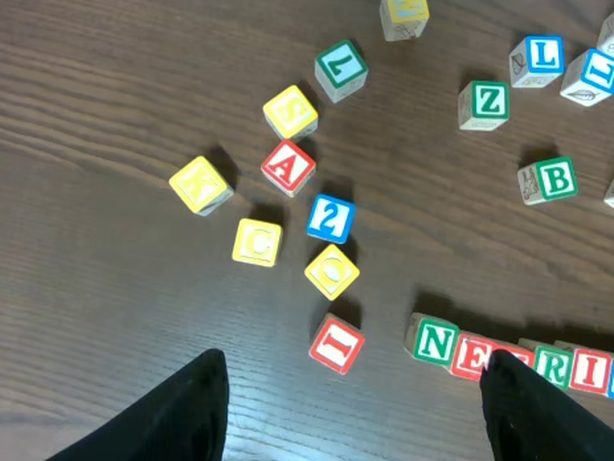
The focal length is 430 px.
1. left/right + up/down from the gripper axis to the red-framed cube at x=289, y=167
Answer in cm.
4.5 cm left, 2.8 cm down
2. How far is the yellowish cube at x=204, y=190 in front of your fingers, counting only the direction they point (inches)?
approximately 8.3 in
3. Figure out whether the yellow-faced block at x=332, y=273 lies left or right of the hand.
left
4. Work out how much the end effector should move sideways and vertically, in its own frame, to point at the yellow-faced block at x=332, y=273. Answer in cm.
1.4 cm left, 9.5 cm down
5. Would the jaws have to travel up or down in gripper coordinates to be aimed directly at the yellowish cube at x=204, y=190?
down
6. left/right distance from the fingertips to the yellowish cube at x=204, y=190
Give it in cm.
10.4 cm left
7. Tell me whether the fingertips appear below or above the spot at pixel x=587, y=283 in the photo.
below
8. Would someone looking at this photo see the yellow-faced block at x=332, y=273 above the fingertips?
yes
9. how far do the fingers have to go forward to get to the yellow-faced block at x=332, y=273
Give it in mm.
approximately 189 mm
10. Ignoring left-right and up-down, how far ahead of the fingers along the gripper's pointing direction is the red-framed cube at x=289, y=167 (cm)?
approximately 22.4 cm
